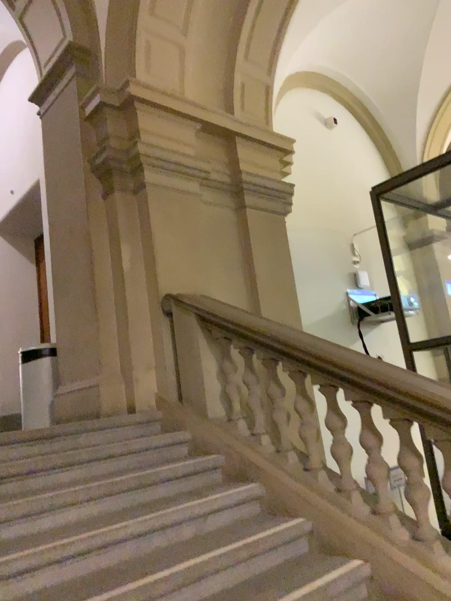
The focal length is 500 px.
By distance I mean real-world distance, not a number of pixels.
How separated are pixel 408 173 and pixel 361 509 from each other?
125 inches

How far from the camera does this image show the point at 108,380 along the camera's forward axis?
3.62 metres

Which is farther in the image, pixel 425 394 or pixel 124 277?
pixel 124 277

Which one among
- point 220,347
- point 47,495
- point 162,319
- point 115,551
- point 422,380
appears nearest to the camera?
point 115,551

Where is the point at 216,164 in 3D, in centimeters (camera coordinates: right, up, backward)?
(-7, 117, -451)

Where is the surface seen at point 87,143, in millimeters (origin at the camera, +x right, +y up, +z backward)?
(-1118, 1227, -4066)

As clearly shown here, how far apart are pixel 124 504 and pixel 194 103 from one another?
332cm

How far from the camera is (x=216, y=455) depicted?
3104 millimetres

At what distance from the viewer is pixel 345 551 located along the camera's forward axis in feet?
7.81

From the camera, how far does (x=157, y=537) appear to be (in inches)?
90.9

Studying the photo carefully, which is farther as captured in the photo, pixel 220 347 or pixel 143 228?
pixel 143 228

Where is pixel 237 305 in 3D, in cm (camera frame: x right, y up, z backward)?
(12, -10, -448)

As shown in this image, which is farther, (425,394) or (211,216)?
(211,216)

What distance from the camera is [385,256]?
4.57 m

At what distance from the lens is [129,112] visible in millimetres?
4051

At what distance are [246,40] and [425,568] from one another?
15.2 ft

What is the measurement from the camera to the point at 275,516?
2699mm

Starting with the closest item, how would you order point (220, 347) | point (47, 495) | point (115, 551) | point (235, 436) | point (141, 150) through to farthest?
1. point (115, 551)
2. point (47, 495)
3. point (235, 436)
4. point (220, 347)
5. point (141, 150)

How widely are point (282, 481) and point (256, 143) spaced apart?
321 cm

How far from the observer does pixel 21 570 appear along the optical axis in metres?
1.94

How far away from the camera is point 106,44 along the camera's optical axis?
13.6 feet

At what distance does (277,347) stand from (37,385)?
2432mm

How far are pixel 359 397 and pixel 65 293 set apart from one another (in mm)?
2631
